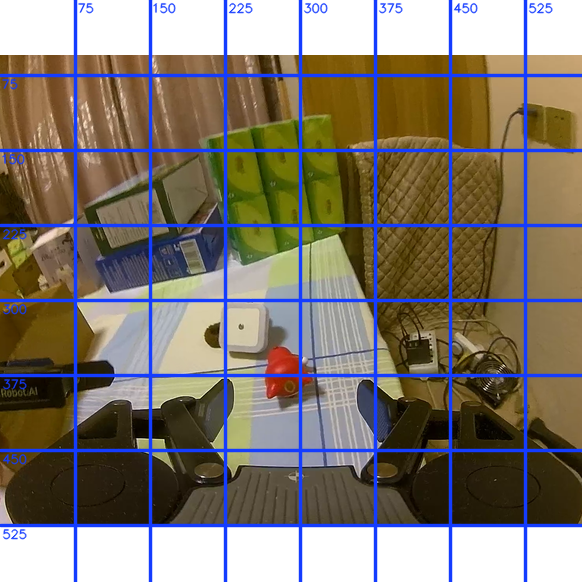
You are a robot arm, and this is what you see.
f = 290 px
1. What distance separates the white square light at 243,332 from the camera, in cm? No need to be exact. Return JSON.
{"value_cm": 38}
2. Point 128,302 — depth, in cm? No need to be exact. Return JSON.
{"value_cm": 56}
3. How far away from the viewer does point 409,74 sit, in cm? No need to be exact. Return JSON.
{"value_cm": 52}
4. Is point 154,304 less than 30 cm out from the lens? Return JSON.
{"value": false}
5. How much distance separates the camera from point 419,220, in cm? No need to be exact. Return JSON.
{"value_cm": 67}
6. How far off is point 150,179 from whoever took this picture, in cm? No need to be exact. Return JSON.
{"value_cm": 51}
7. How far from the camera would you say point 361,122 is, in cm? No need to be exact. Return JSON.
{"value_cm": 60}
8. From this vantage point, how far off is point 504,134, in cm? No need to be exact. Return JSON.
{"value_cm": 53}
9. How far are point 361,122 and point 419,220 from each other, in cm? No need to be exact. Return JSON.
{"value_cm": 28}
